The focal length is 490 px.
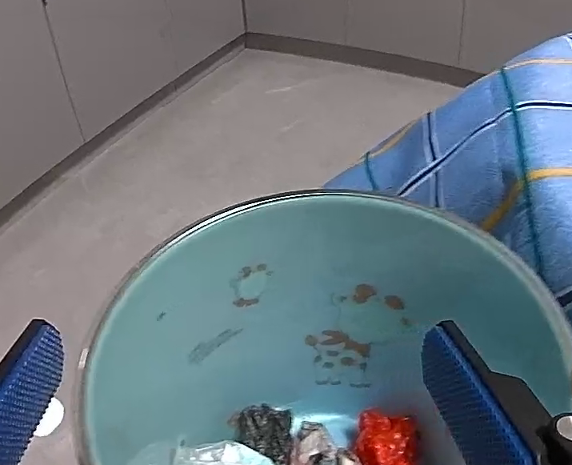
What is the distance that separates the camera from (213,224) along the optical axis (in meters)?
0.265

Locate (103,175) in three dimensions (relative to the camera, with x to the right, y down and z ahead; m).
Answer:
(-0.503, -0.154, 1.297)

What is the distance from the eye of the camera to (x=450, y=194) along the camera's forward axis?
0.337 meters

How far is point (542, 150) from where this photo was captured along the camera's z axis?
0.898ft

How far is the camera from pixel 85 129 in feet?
4.173

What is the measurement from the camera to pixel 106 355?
21.0 cm

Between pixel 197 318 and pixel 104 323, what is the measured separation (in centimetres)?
7.8

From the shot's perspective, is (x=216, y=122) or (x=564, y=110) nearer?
(x=564, y=110)

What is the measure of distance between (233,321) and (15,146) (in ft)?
3.354

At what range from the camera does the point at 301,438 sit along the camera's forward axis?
36.3 centimetres

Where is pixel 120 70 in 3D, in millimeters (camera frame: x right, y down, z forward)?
(-471, -463, 1305)

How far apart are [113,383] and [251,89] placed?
4.932 feet

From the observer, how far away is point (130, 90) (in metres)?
1.371

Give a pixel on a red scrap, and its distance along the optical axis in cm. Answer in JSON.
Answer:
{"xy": [386, 457], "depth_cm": 33.0}

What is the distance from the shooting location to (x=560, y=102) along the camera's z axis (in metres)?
0.310

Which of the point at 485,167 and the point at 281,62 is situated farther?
the point at 281,62

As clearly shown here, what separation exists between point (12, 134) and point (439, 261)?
111.0 cm

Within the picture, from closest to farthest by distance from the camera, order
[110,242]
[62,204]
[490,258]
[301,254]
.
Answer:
1. [490,258]
2. [301,254]
3. [110,242]
4. [62,204]

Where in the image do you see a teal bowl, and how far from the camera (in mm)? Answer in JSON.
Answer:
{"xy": [280, 292], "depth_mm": 313}
